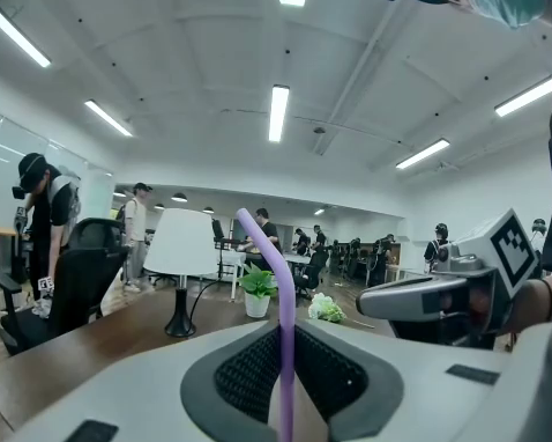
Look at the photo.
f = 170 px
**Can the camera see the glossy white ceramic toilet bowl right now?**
No.

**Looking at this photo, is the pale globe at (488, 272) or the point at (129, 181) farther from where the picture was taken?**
I can't find the pale globe in this picture.

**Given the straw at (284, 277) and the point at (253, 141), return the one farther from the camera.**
The point at (253, 141).

